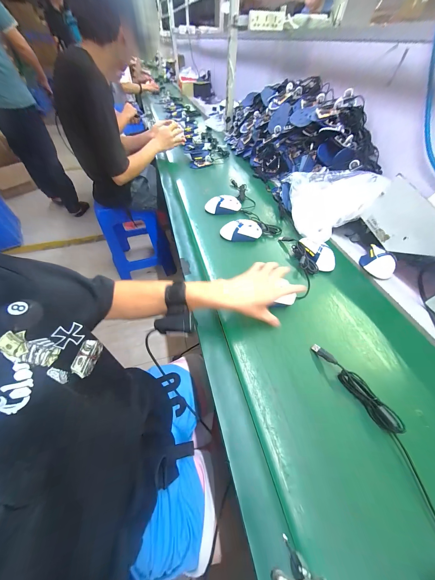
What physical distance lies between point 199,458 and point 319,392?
1.040ft

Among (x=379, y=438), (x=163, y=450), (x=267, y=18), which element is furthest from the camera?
(x=267, y=18)

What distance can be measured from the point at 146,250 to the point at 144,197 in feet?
2.547

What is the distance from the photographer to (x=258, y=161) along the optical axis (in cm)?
93.2

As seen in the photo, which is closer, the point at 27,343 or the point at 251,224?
the point at 27,343

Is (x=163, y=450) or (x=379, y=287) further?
(x=379, y=287)

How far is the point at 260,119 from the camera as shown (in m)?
1.007

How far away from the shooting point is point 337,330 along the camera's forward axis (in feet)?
1.358

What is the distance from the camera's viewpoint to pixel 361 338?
0.403m

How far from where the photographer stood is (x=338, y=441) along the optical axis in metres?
0.303

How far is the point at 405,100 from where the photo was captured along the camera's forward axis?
2.137 feet

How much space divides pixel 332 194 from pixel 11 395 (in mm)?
856

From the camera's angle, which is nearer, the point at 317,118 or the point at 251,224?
the point at 251,224

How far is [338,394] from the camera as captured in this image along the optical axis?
341mm

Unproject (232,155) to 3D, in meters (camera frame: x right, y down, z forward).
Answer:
(0.086, -0.758, 1.076)

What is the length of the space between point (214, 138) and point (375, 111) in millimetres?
870

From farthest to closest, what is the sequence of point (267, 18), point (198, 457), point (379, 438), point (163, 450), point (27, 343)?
1. point (267, 18)
2. point (198, 457)
3. point (163, 450)
4. point (379, 438)
5. point (27, 343)

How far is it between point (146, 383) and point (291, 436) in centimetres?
33.0

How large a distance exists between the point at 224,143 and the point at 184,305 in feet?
4.329

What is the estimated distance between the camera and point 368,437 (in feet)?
1.002

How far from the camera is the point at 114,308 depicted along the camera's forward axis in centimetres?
33.3

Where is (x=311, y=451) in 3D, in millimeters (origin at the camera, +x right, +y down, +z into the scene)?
(143, 246, 292)

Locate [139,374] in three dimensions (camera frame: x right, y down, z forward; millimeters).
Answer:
(-196, 213, 482)
